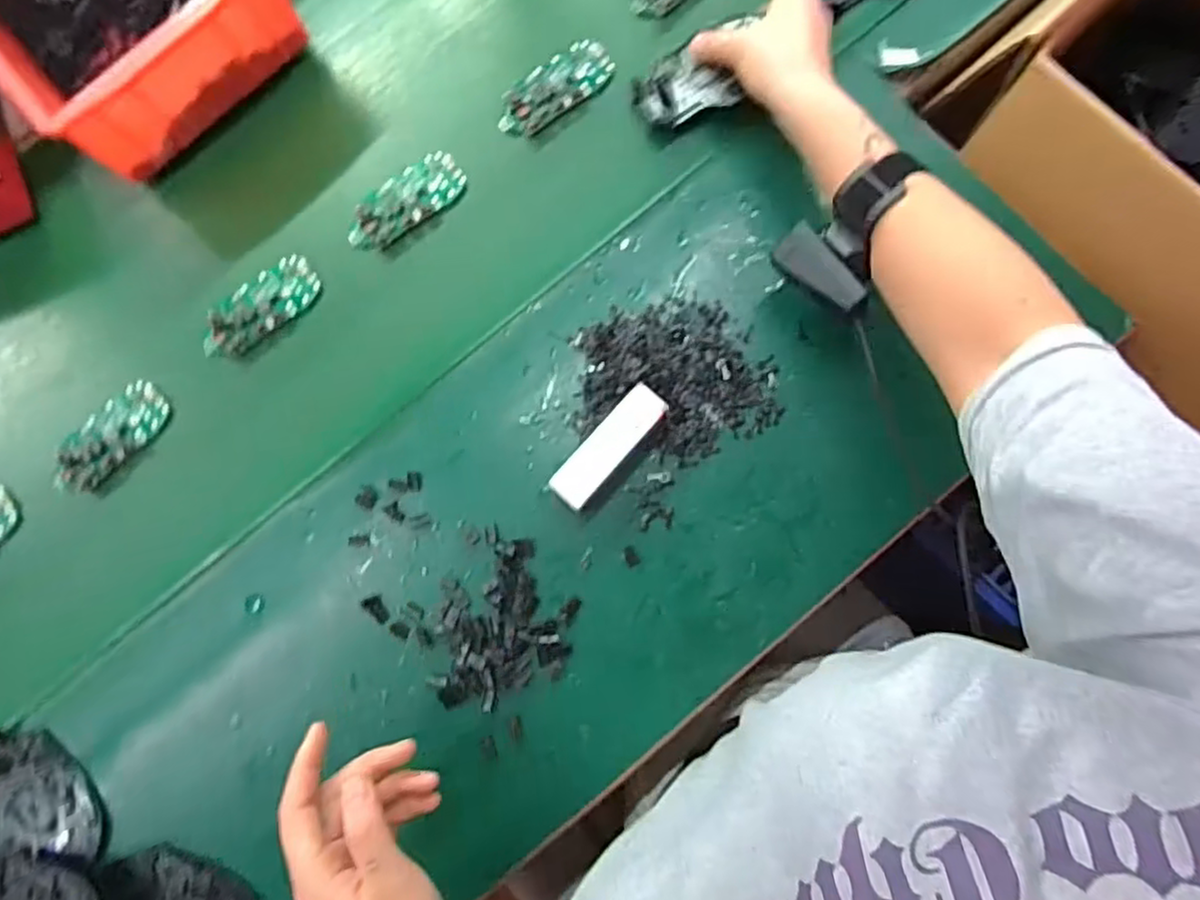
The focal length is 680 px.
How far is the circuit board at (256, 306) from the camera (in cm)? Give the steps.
Opposite edges: (204, 347), (316, 271)
Physical size: about 10.7 cm
Apparent size = sqrt((316 - 204)^2 + (347 - 271)^2) = 135 px
Distance = focal length * physical size / apparent size = 680 * 10.7 / 135 = 53.9 cm
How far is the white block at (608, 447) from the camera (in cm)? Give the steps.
Opposite edges: (656, 393), (561, 500)
Physical size: about 10.1 cm
Apparent size = sqrt((656 - 561)^2 + (500 - 393)^2) = 143 px
Distance = focal length * physical size / apparent size = 680 * 10.1 / 143 = 48.0 cm
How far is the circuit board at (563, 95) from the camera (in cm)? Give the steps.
Opposite edges: (499, 128), (608, 54)
Physical size: about 10.6 cm
Apparent size = sqrt((608 - 499)^2 + (128 - 54)^2) = 132 px
Distance = focal length * physical size / apparent size = 680 * 10.6 / 132 = 54.6 cm
